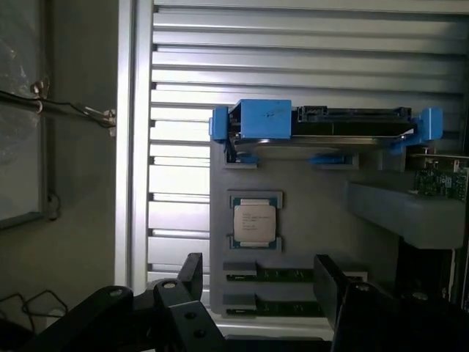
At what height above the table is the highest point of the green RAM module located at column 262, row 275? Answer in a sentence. It reaches 3.2 cm.
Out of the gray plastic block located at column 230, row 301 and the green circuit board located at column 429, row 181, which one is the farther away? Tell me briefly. The gray plastic block, I'd say.
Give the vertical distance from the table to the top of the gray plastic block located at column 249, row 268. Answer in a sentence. Its top is 2.9 cm up.
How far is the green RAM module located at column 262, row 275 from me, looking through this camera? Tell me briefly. Around 29.2 cm.
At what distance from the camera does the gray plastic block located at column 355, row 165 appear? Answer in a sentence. The gray plastic block located at column 355, row 165 sits about 26.2 cm away.
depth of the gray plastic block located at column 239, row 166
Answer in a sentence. It's about 27.5 cm away.
